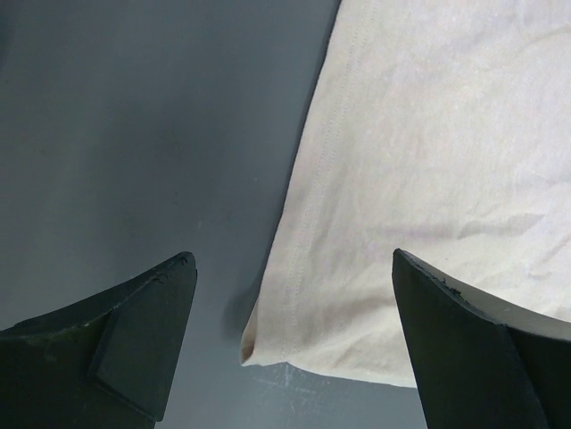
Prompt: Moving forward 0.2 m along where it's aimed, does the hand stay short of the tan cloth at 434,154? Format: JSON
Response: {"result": false}

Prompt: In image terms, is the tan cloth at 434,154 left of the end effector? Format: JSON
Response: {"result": false}

